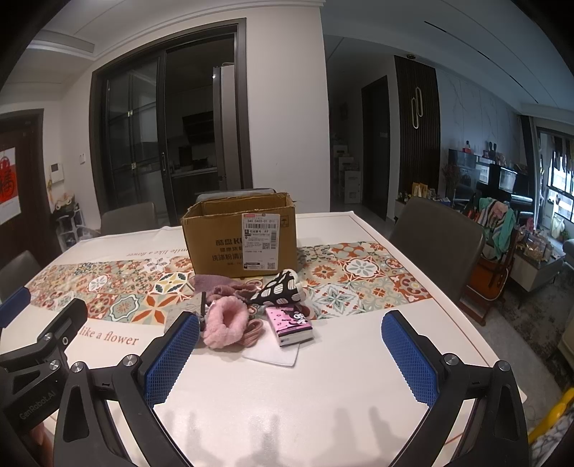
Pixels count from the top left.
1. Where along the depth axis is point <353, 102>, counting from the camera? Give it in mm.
~3121mm.
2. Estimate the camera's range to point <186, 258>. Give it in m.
~0.574m.
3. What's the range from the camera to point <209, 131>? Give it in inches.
~124.4in.
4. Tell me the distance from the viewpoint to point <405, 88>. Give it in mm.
~1871mm.
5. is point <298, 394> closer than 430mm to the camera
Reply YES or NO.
YES.
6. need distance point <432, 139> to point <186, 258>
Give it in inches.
~116.9in.
